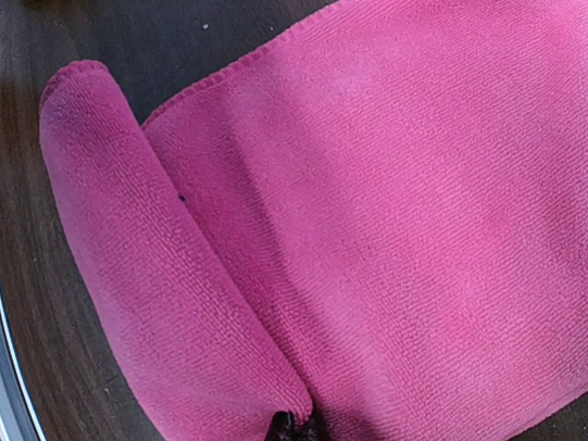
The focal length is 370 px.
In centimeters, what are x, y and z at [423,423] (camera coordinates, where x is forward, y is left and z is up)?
(8.4, -3.5, -5.4)

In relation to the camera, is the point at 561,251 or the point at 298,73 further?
the point at 298,73

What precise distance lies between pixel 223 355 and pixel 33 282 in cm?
12.1

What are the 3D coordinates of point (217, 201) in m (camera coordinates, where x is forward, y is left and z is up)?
(0.115, 0.024, 0.006)

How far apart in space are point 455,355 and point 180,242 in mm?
80

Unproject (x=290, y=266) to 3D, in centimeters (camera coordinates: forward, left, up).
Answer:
(10.4, 0.1, -1.3)

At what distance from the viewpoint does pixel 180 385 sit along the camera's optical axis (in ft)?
0.310

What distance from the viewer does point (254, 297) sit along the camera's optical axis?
10.4cm

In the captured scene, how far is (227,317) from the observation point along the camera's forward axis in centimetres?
9.4

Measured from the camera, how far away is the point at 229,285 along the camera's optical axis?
0.098 meters

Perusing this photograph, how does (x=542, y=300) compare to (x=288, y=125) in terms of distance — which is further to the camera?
(x=288, y=125)

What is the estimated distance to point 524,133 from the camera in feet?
0.300

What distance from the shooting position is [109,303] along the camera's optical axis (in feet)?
0.325

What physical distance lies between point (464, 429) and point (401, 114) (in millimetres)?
92

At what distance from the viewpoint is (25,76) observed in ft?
0.590

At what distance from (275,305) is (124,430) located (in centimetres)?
9.1

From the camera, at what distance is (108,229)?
0.099m

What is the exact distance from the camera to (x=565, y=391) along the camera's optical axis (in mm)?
78

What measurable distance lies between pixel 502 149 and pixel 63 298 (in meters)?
0.177

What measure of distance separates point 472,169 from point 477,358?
5.1 centimetres
